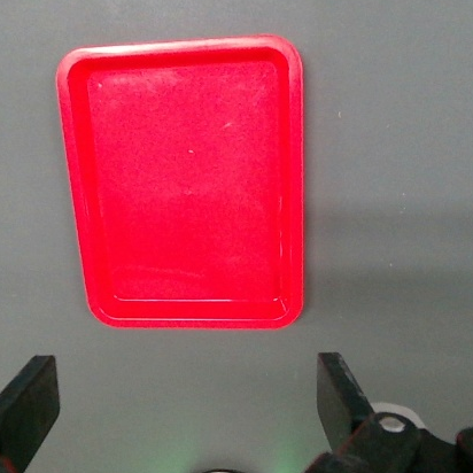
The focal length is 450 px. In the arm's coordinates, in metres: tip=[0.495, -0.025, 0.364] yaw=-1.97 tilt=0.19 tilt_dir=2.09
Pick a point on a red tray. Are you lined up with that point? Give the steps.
Red tray: pixel (185, 181)
Where the gripper would land: (245, 192)
Error right in the picture ~ -0.070 m
Error up in the picture ~ 0.013 m
Picture right, in the arm's axes = (cos(yaw), sin(yaw)) = (cos(-1.97), sin(-1.97)) = (-0.389, -0.921)
Picture up, in the arm's axes = (-sin(yaw), cos(yaw)) = (0.921, -0.389)
Move = error right * picture right + error up * picture up = -0.070 * (-0.389, -0.921) + 0.013 * (0.921, -0.389) = (0.039, 0.059) m
Target = tip + move = (0.495, -0.025) + (0.039, 0.059) = (0.534, 0.034) m
Distance to move = sqrt(0.039**2 + 0.059**2) = 0.071 m
Lined up (within 0.02 m)? 0.071 >= 0.02, so no
